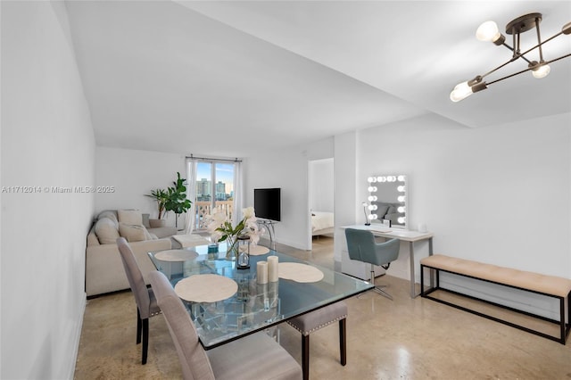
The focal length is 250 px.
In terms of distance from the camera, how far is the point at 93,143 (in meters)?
4.53

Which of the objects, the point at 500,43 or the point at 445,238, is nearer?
the point at 500,43

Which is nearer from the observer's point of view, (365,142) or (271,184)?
(365,142)

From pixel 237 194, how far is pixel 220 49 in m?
6.02

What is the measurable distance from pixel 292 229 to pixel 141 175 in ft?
13.4

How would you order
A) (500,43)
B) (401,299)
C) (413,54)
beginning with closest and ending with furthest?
(500,43)
(413,54)
(401,299)

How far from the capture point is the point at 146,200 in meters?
6.41

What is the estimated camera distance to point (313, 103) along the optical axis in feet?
9.80

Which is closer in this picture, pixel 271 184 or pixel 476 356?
pixel 476 356

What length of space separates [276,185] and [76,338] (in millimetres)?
4828

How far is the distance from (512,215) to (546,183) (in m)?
0.45

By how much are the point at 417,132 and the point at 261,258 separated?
293 centimetres

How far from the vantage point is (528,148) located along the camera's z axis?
273 centimetres

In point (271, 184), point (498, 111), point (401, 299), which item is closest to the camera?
point (498, 111)

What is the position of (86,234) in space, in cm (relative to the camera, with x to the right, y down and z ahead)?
(-273, 61, 341)

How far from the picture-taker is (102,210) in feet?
19.0

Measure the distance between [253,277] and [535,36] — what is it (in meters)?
2.20

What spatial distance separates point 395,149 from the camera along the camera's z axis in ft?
12.8

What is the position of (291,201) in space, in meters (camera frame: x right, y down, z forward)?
(0.14, 0.27, 5.93)

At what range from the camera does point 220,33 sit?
5.52 ft

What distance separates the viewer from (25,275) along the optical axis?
2.81ft

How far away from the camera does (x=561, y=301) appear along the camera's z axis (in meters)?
2.12

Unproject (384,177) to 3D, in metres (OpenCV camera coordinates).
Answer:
(1.59, -0.19, 3.98)
